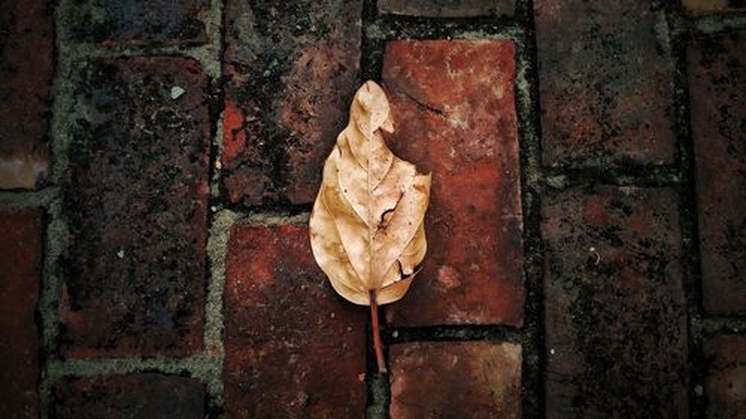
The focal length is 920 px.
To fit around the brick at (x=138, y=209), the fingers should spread 9.4 centimetres.
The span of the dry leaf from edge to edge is 7.3 centimetres.
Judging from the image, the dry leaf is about 18.4 centimetres long.
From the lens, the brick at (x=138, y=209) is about 63.0 centimetres away.
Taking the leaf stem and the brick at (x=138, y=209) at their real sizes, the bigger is the brick.
